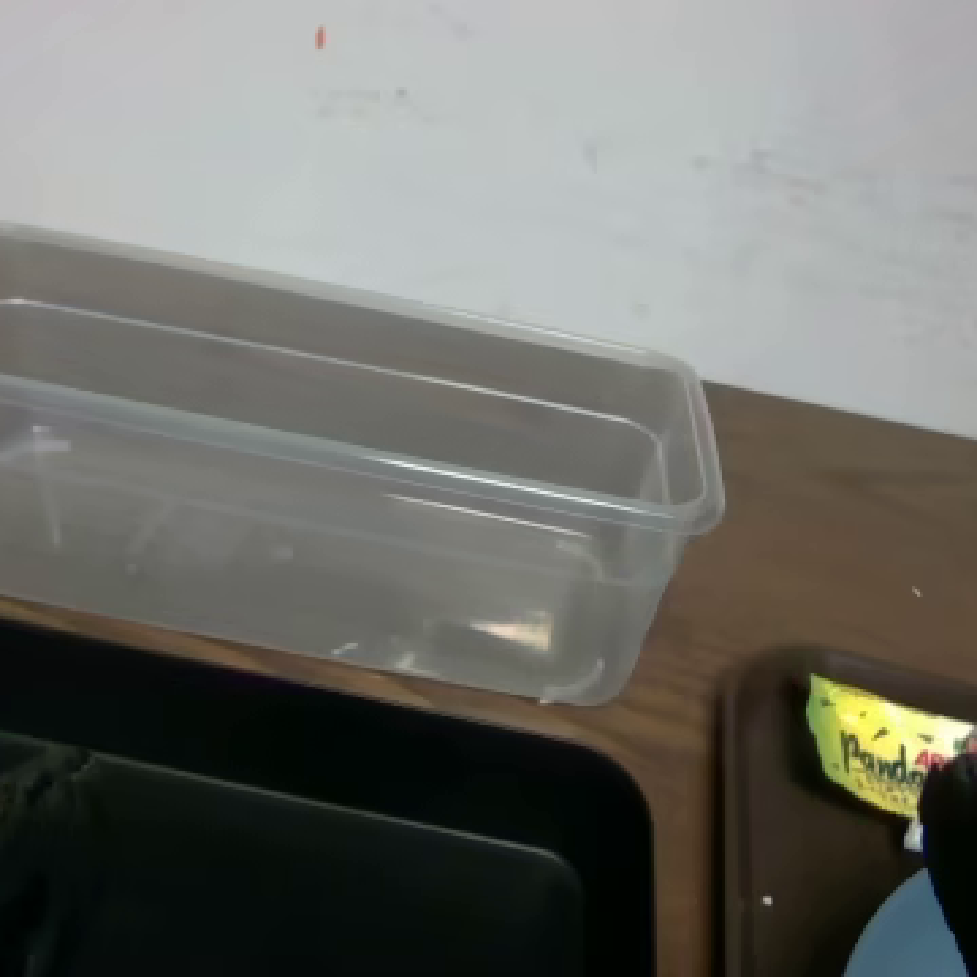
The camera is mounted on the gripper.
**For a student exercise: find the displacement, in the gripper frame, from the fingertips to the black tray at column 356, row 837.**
Left 0.048 meters, down 0.140 meters and forward 0.123 meters

